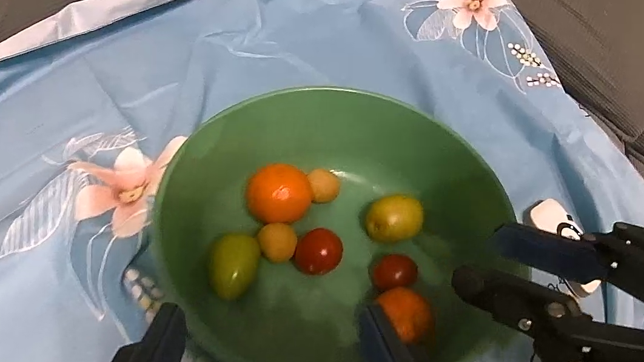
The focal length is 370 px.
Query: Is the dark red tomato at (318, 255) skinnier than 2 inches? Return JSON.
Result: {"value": true}
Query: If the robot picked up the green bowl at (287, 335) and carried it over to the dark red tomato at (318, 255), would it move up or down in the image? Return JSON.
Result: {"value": "up"}
